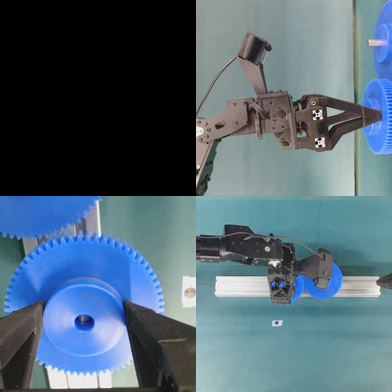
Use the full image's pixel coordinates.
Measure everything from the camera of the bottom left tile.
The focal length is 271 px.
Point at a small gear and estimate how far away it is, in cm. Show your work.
Position in the image: (88, 277)
Edges: (47, 242), (127, 363)
Apparent size = √((127 − 47)² + (363 − 242)²) = 145 px
Actual size ≈ 9.4 cm
Distance from the camera = focal length × actual size ÷ apparent size = 271 × 9.4 ÷ 145 = 17.6 cm
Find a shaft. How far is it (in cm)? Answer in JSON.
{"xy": [83, 318], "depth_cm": 17.2}
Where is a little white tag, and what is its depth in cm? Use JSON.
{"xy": [192, 291], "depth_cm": 26.0}
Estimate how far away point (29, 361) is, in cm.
14.1
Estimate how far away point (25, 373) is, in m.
0.134
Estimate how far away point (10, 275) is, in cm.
25.3
